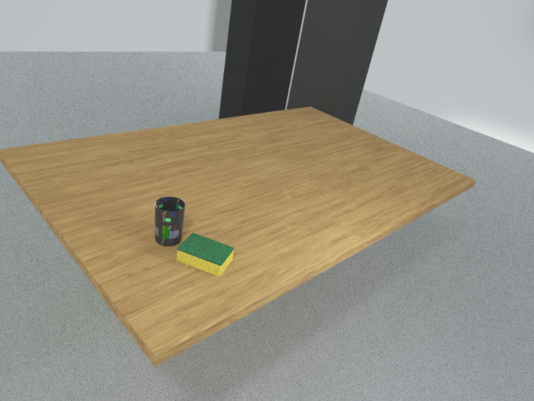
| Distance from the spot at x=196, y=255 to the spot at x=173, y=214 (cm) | 10.2 cm |
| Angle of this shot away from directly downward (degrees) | 61 degrees |
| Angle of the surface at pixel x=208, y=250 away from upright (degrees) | 90 degrees |
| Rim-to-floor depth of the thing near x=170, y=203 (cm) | 9.2 cm |
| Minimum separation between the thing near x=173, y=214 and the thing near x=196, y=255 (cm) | 2.4 cm |
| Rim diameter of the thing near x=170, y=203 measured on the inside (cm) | 6.2 cm |
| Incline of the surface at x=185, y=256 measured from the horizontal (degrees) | 89 degrees |
